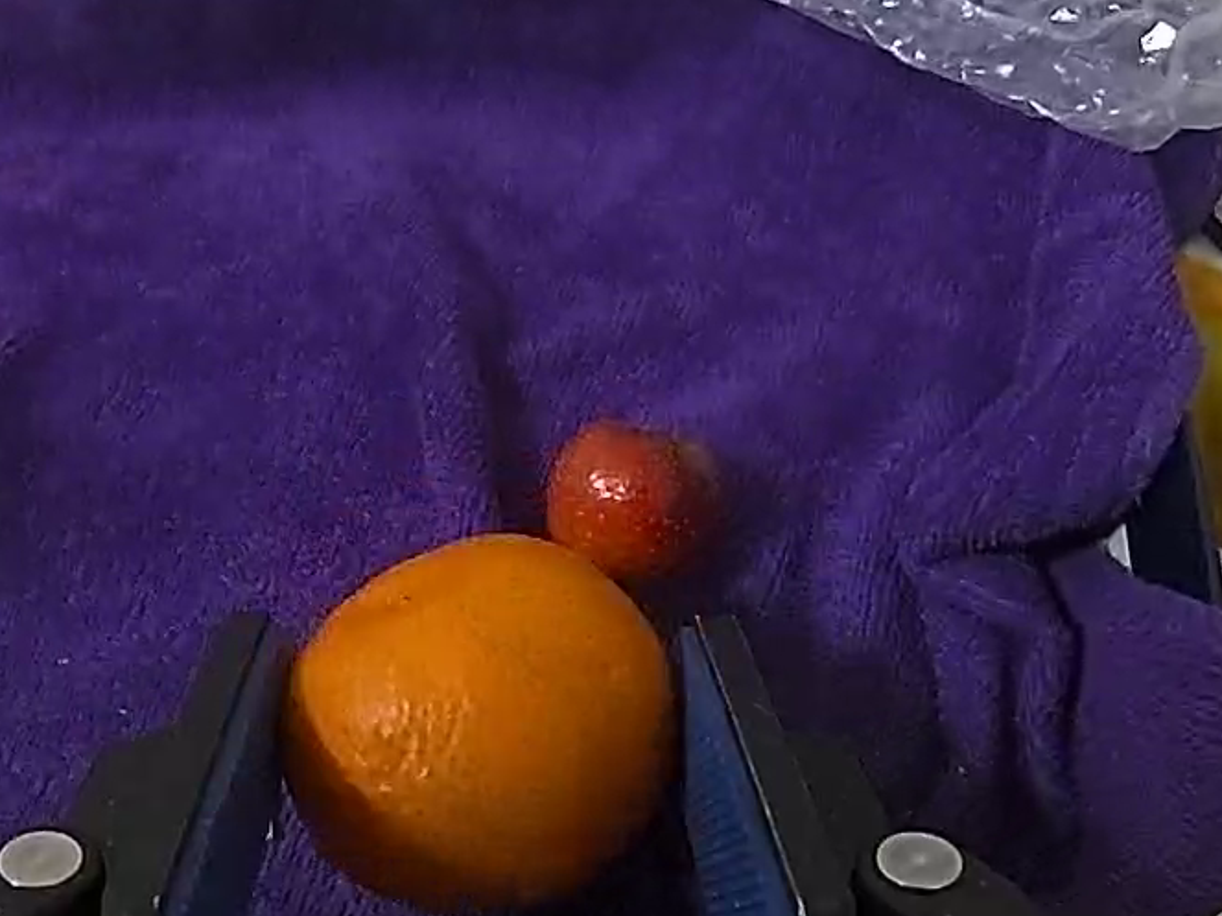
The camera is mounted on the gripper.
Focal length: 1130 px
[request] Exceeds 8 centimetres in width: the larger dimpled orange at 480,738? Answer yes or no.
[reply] No.
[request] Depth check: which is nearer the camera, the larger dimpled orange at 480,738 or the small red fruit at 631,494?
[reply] The larger dimpled orange is in front.
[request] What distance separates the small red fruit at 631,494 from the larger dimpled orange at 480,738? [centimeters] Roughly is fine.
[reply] Somewhere around 5 centimetres.
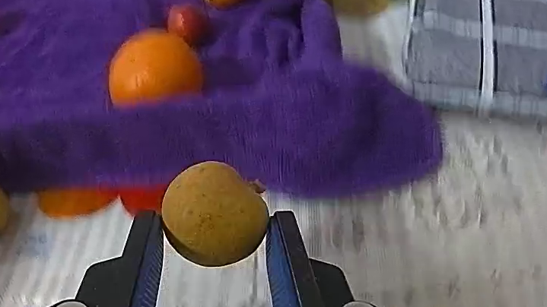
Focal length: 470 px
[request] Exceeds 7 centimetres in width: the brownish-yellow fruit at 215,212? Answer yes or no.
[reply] No.
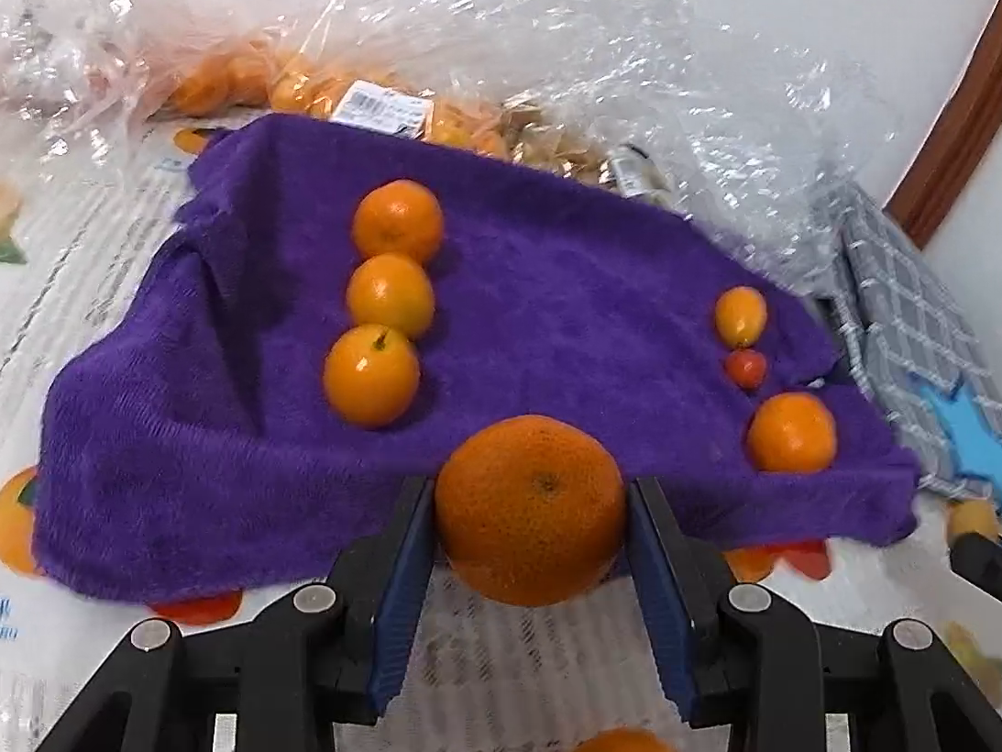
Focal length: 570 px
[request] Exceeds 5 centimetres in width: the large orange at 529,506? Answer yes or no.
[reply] No.
